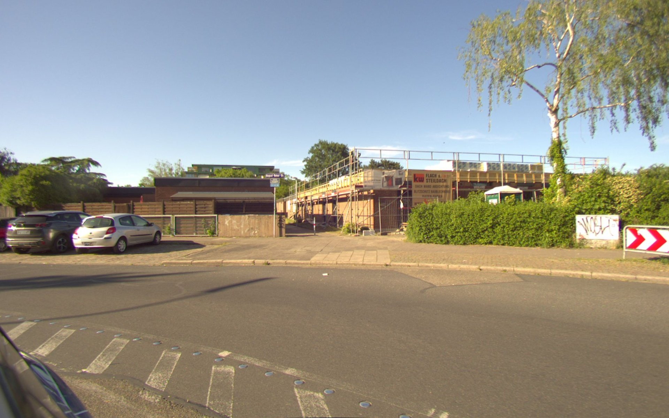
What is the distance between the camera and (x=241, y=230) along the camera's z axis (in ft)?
60.0

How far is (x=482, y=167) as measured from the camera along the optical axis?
22359 millimetres

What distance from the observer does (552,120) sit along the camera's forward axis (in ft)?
42.2

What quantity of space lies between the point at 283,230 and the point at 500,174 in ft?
45.3

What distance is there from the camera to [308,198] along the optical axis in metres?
37.7

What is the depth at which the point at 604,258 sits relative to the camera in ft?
29.3

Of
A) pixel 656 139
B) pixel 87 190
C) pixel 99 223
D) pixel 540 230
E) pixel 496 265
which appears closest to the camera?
pixel 496 265

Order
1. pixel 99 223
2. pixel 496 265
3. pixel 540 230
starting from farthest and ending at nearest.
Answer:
pixel 99 223 > pixel 540 230 > pixel 496 265

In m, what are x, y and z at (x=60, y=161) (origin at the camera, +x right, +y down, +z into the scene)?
(-21.65, -3.66, 28.02)

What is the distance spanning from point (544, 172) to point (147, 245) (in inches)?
922

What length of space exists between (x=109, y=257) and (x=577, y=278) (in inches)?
541

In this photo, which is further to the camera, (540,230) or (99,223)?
(99,223)

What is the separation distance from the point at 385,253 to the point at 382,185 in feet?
26.6

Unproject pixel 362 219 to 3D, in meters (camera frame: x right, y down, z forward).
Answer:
(2.01, 0.68, 21.18)

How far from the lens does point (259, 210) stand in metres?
21.1

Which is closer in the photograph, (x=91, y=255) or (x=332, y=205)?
(x=91, y=255)

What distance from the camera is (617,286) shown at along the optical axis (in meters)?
6.24

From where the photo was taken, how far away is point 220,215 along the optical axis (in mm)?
18428

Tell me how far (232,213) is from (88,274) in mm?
11428

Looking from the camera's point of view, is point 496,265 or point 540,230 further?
point 540,230

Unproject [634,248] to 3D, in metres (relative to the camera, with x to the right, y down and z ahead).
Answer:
(9.11, 1.17, 10.38)

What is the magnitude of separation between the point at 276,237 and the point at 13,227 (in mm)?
10066

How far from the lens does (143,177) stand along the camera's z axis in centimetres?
7849
